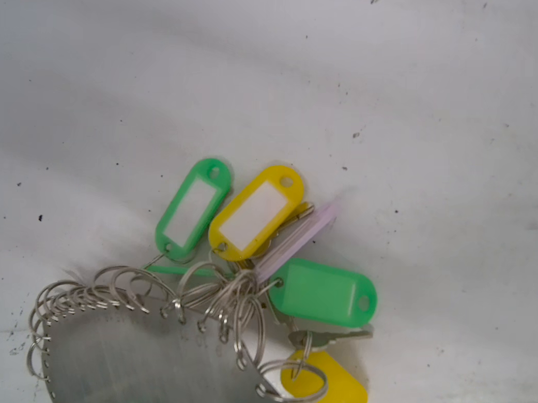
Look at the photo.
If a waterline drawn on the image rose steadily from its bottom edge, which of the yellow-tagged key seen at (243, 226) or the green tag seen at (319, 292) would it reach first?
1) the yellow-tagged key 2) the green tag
2
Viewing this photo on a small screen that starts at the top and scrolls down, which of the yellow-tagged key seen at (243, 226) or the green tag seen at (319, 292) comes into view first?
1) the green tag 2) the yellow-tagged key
2
